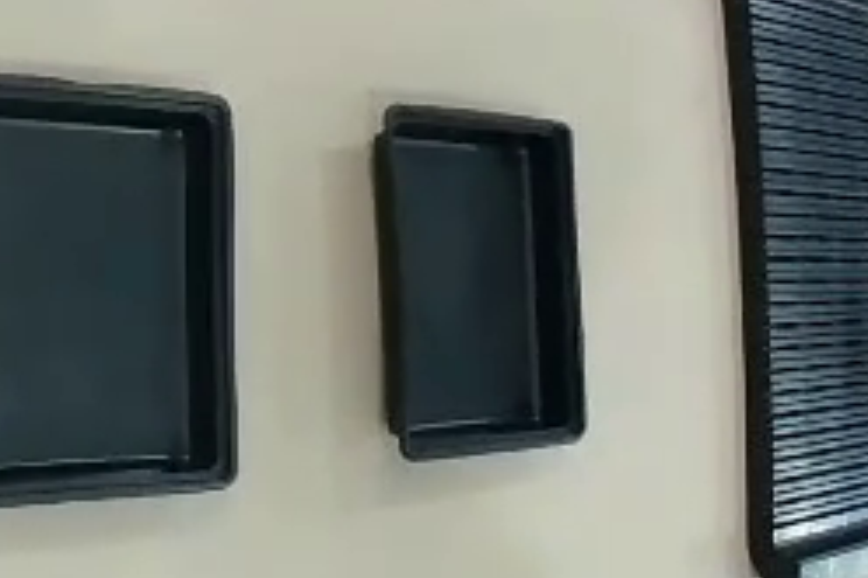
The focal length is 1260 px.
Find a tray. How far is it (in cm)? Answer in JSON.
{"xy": [99, 190], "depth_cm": 59.4}
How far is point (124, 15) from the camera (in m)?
0.596
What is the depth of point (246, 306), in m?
0.641
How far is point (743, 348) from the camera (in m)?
0.850
